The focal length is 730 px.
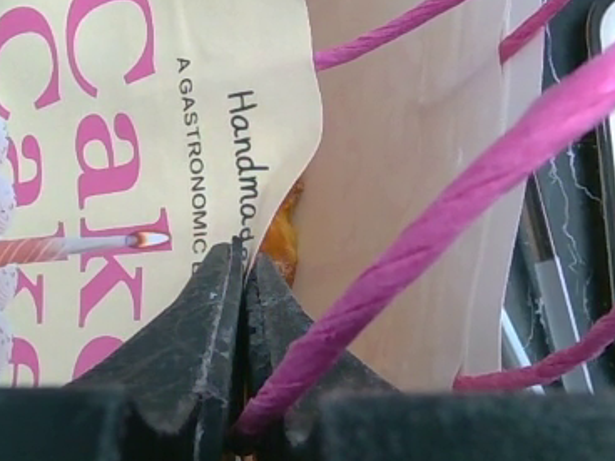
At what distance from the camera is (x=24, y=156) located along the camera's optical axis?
16.7 centimetres

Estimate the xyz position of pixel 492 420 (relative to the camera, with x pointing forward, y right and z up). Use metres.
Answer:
(0.035, 0.009, -0.009)

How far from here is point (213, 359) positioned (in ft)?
0.294

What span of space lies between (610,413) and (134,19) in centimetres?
14.0

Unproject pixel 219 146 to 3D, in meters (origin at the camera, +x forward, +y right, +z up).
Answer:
(0.149, -0.018, 0.018)

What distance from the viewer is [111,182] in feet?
0.523

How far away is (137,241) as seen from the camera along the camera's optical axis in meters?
0.157

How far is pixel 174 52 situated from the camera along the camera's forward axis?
15.1 cm

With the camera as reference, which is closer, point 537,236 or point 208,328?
point 208,328

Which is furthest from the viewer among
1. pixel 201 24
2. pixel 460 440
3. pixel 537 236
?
pixel 537 236

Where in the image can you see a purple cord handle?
[559,104]

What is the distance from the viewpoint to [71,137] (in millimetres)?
162

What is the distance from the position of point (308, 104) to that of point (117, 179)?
47 mm

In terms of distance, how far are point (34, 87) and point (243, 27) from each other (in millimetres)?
55

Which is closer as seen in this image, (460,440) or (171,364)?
(460,440)

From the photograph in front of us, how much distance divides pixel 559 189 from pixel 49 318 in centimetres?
34.6

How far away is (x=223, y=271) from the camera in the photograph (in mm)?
127

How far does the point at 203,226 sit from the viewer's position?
0.151 metres
